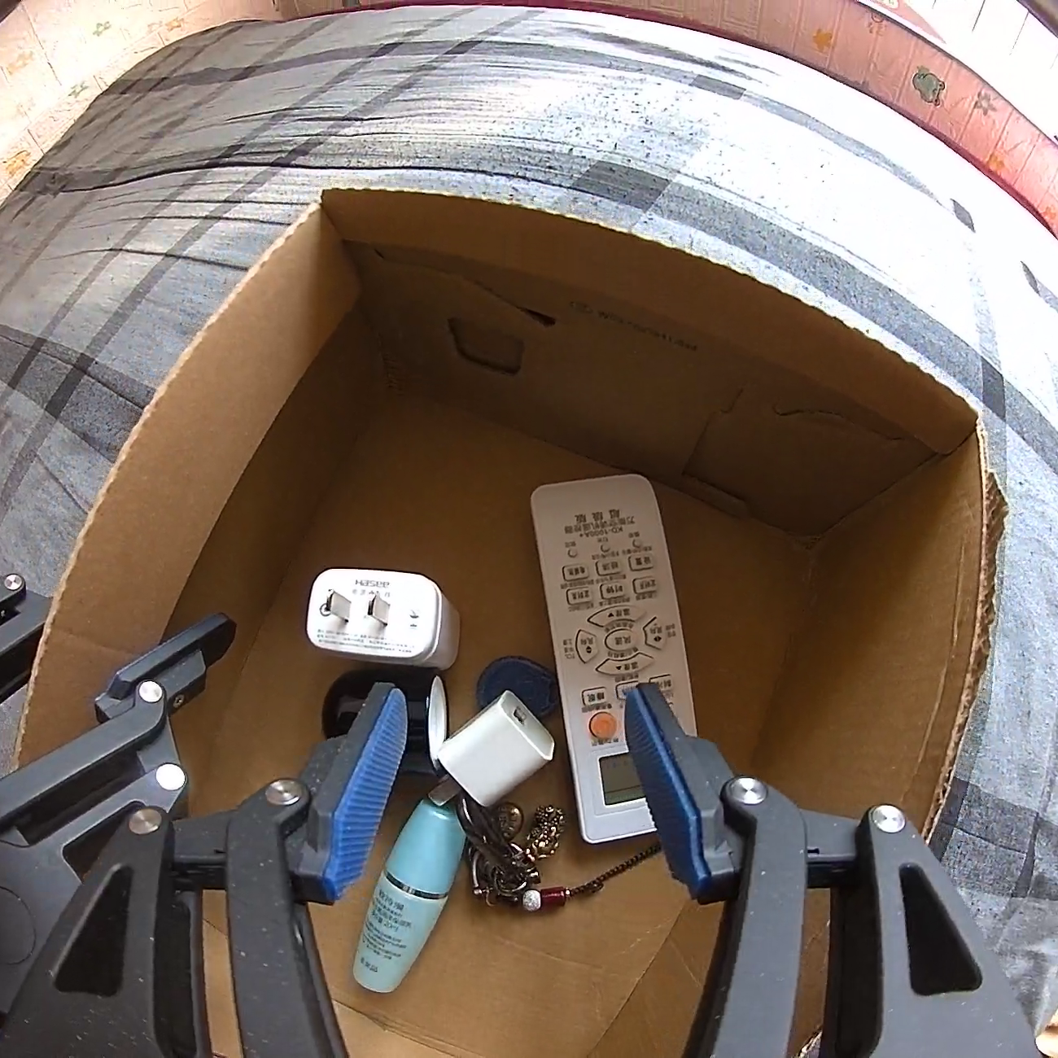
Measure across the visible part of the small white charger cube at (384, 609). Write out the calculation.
Physical size ≈ 2.8 cm
Opposite edges: (379, 661), (389, 570)
Size in pixels = √((389 − 379)² + (661 − 570)²) = 92 px
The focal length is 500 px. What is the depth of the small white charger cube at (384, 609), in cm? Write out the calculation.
Depth = focal length × physical size ÷ size in pixels = 500 × 2.8 ÷ 92 = 15.2 cm
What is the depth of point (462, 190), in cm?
27.1
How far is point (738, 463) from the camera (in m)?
0.172
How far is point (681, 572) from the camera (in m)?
0.195
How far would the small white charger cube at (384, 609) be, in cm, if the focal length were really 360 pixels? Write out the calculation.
Depth = focal length × physical size ÷ size in pixels = 360 × 2.8 ÷ 92 = 11.0 cm
